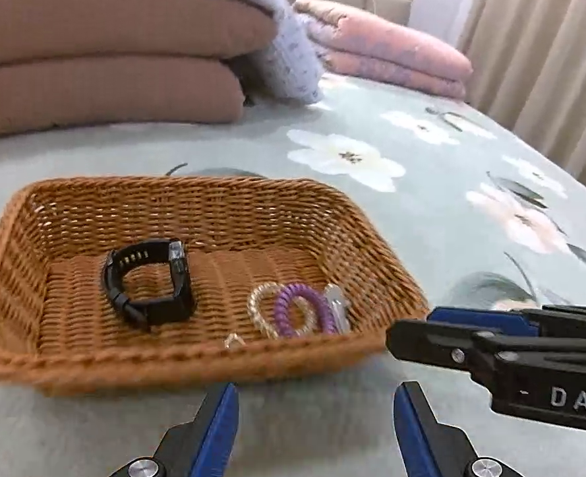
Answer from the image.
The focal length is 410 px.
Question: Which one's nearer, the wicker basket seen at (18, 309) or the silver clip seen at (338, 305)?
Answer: the wicker basket

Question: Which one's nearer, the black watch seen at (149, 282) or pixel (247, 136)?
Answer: the black watch seen at (149, 282)

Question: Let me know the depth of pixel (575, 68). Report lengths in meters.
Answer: 1.411 meters

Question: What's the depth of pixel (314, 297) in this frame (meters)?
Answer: 0.289 meters

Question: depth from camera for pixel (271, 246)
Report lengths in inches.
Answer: 14.3 inches

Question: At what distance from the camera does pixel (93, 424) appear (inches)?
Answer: 7.9 inches

